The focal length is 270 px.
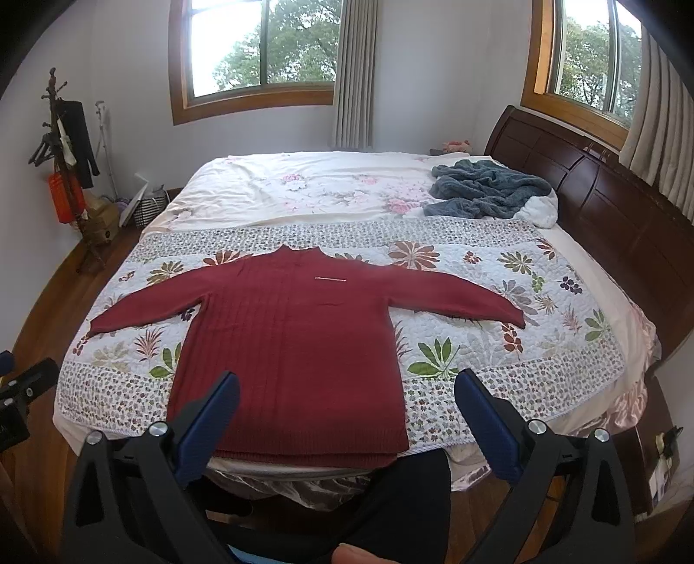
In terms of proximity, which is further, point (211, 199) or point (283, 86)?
point (283, 86)

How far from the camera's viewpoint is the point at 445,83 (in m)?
1.522

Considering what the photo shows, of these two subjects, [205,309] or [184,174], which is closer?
[205,309]

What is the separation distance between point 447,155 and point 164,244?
171.3cm

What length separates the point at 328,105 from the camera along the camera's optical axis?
1.721 meters

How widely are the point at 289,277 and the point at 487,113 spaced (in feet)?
6.969

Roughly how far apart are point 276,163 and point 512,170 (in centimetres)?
130.5

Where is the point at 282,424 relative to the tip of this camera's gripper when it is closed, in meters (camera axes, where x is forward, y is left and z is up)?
(0.298, 0.116, -0.189)

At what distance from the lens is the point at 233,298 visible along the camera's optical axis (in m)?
0.646

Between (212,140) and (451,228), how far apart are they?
6.754 feet

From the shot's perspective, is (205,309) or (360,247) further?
(360,247)

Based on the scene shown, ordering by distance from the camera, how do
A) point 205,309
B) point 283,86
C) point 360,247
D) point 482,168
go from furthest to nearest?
point 283,86
point 482,168
point 360,247
point 205,309

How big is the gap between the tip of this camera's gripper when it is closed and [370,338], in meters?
0.449

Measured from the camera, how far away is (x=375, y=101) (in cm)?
164.2

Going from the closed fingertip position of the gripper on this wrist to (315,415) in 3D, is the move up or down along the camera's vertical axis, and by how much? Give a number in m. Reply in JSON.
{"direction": "down", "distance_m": 0.175}

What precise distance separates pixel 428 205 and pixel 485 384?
0.769 meters

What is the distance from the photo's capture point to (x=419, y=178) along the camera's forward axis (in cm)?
126.8

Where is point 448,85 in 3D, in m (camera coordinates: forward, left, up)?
(1.534, -0.818, 1.714)

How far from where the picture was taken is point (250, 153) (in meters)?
1.932

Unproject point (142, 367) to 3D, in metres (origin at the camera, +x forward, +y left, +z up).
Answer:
(0.472, 0.475, -0.163)

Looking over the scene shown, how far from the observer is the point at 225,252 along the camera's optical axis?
808 millimetres

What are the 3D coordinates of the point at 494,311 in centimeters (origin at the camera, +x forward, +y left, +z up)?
(62.8, -38.6, -3.6)

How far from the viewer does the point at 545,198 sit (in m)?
0.955

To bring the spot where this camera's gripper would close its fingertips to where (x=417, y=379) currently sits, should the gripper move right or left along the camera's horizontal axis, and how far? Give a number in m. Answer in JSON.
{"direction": "right", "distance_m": 0.141}

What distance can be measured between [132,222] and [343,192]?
83.90 inches

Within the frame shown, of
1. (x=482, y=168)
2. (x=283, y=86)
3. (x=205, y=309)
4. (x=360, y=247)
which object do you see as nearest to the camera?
(x=205, y=309)

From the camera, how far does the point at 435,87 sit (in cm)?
155.8
